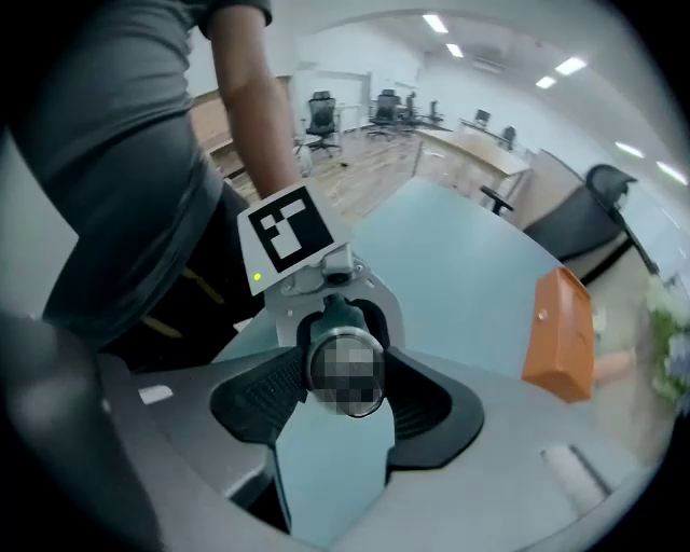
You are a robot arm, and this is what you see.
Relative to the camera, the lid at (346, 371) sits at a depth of 8.2 centimeters.
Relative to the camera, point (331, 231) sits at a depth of 12.0 centimeters.
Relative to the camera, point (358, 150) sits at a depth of 278.5 centimeters.
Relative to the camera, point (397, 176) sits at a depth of 216.3 centimeters.
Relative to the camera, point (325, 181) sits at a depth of 204.7 centimeters.
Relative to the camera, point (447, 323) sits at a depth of 22.8 centimeters.
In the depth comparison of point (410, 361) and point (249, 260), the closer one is point (410, 361).
